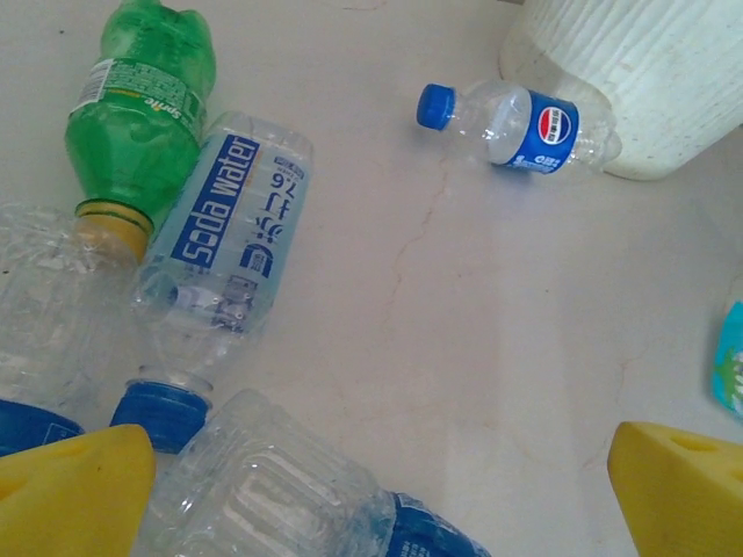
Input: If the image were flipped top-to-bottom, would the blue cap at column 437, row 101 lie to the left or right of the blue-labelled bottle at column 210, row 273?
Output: Right.
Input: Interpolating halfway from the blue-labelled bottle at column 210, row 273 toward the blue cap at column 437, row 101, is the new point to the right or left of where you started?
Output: Right.
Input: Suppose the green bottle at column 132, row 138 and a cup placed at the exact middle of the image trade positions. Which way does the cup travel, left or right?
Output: Left.
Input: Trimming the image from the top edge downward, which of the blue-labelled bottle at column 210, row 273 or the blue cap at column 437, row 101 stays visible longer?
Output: The blue-labelled bottle.
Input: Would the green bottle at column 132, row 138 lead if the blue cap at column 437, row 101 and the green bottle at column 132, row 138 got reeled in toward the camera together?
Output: Yes.
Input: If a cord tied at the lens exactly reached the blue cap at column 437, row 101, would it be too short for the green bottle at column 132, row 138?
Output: No.
